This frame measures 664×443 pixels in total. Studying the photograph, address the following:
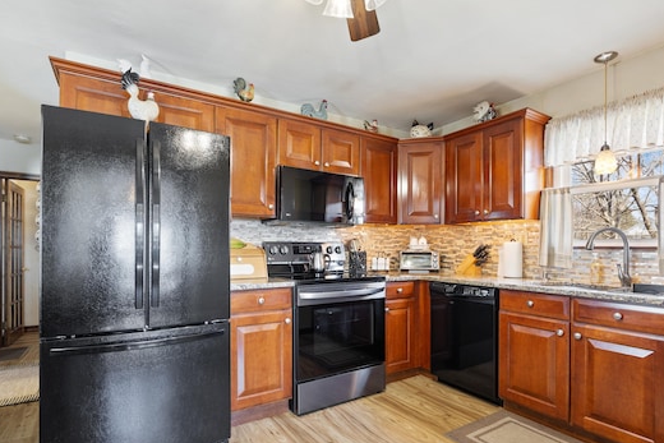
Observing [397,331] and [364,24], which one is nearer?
[364,24]

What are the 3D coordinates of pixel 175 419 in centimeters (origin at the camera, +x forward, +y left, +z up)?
(193, 84, -106)

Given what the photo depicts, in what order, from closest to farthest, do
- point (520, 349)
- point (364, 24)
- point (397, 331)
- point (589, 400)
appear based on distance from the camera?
point (364, 24), point (589, 400), point (520, 349), point (397, 331)

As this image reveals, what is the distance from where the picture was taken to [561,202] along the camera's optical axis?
9.57ft

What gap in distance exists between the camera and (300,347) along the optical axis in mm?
2546

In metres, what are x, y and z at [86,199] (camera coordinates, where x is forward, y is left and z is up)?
(1.79, 1.20, 0.10)

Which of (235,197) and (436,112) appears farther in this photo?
(436,112)

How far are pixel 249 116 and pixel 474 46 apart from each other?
5.52 feet

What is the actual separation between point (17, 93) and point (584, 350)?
4.75 metres

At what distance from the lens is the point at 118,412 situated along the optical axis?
1.80 m

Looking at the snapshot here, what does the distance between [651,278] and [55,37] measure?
418 cm

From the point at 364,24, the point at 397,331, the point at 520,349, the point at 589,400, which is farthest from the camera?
the point at 397,331

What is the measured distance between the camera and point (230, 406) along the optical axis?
213 centimetres

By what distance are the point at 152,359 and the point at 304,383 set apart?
1082 millimetres

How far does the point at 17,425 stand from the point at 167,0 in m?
2.85

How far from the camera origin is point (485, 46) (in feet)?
8.03

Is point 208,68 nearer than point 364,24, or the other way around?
point 364,24

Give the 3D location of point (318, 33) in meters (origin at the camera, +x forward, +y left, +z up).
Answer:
(2.32, 0.08, 1.18)

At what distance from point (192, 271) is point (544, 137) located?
2.93 m

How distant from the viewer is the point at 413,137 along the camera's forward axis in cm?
375

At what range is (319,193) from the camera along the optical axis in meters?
3.10

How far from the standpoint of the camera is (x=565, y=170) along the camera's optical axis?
2988mm

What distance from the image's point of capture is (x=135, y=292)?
6.10ft
